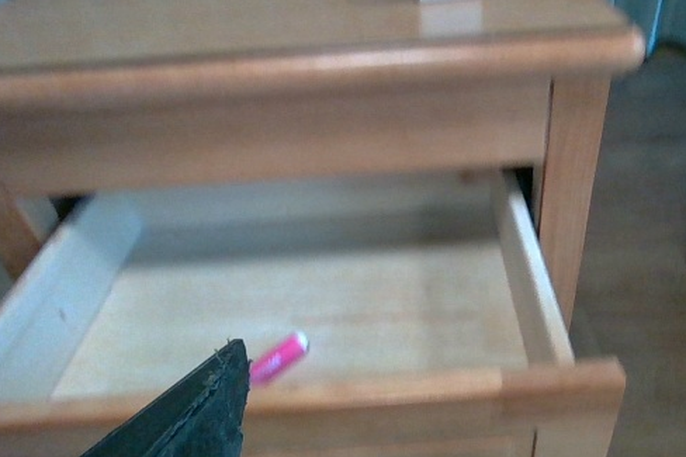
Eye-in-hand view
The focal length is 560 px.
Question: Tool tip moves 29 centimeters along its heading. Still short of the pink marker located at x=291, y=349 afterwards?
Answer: nope

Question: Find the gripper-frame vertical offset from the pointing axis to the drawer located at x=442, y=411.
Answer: For the arm to point straight at the drawer located at x=442, y=411, its up/down shift in the gripper's own frame is 12.7 centimeters down.

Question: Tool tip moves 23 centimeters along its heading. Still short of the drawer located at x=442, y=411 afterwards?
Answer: nope

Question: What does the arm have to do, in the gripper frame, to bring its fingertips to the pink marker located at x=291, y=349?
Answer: Using the gripper's own axes, the move from the fingertips to the pink marker located at x=291, y=349 is 10.3 centimeters left, 20.7 centimeters down and 22.9 centimeters forward.

